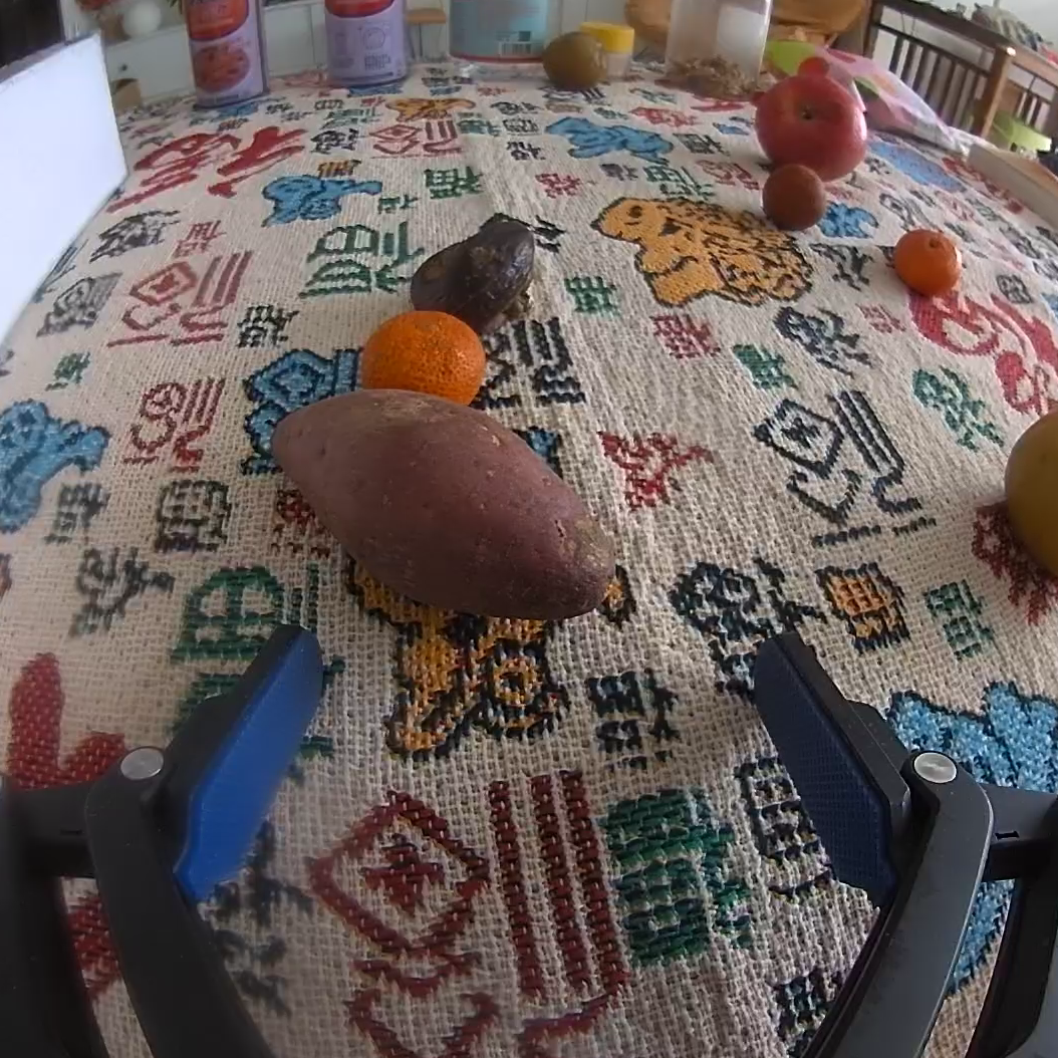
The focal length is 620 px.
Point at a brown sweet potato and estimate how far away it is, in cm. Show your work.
Position in the image: (444, 505)
Edge pixels: (375, 575), (516, 437)
Size in the image = √((516 − 375)² + (575 − 437)²) = 197 px
True size ≈ 3.7 cm
Depth = focal length × true size ÷ size in the image = 620 × 3.7 ÷ 197 = 11.6 cm
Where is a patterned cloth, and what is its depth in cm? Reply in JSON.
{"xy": [539, 872], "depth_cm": 9.3}
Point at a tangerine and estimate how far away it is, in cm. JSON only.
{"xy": [923, 256], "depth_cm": 22.5}
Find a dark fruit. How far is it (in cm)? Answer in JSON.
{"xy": [795, 197], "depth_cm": 24.8}
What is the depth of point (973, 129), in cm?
138.5
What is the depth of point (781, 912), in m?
0.086
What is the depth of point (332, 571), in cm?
13.2
